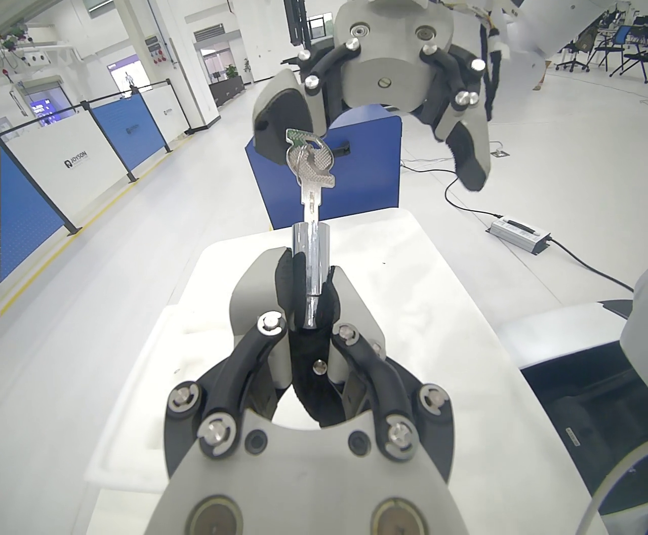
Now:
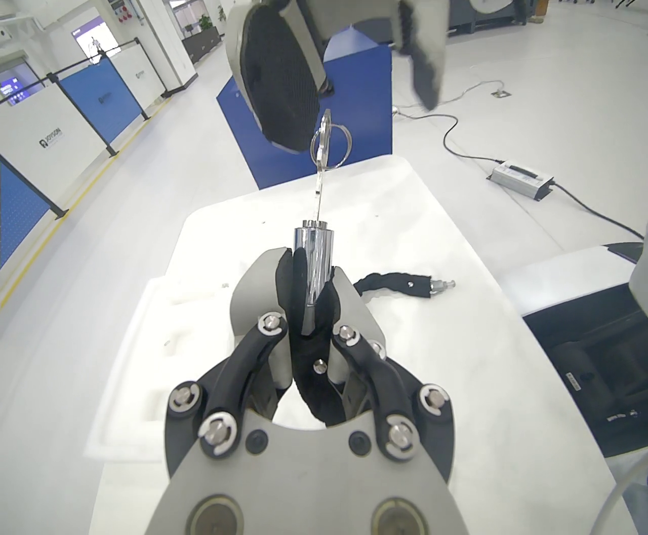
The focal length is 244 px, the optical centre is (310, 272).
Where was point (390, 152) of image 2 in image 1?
[396, 205]
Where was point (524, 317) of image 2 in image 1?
[522, 370]
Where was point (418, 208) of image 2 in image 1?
[422, 259]
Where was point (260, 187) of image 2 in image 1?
[275, 227]
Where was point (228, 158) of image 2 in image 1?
[241, 194]
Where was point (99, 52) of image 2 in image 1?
[131, 88]
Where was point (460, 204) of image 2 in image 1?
[460, 254]
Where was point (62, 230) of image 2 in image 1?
[72, 247]
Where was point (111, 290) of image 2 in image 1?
[112, 310]
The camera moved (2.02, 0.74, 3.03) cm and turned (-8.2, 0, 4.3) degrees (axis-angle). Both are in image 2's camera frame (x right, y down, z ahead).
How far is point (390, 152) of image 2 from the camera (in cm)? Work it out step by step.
Same point in image 1: (396, 205)
Lens distortion: small
Without the rotation = (396, 205) rotated by (8.2, 0, -4.3) degrees = (394, 159)
Shift in y = 159 - 152 = 7 px, too small to triangulate
Depth by eye ≈ 66.5 cm
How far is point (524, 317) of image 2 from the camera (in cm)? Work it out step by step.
Same point in image 1: (522, 370)
Lens distortion: too large to triangulate
Depth by eye ≈ 52.0 cm
